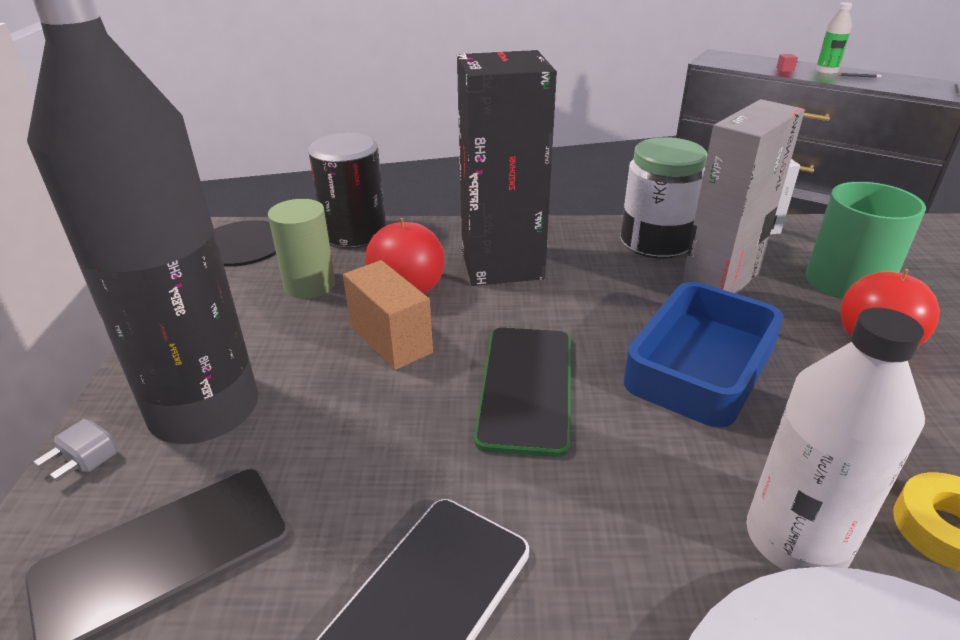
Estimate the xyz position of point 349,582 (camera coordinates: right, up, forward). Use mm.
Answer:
(-81, -164, 416)

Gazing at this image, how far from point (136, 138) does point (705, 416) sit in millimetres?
437

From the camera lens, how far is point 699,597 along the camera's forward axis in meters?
0.406

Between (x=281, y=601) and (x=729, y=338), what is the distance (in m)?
0.432

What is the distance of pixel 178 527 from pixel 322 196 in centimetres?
39.1

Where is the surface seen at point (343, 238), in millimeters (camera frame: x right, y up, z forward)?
(-152, 91, 742)

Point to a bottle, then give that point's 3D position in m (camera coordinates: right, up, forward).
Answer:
(839,446), at (0.191, -0.067, 0.354)

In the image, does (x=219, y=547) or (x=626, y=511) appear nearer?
(x=219, y=547)

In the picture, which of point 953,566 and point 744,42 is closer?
point 953,566

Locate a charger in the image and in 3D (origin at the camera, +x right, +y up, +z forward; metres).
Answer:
(80, 449), at (-0.286, -0.093, 0.478)

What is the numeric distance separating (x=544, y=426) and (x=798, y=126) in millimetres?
365

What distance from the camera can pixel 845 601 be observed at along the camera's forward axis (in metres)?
0.389

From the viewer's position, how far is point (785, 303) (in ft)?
2.161

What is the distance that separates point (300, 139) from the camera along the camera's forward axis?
3163 mm

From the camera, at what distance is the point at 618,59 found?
3.285 meters

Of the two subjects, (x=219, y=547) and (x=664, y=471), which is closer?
(x=219, y=547)

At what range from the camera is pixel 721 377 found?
565 millimetres

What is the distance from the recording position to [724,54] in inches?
81.49

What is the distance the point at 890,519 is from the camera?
45.1cm
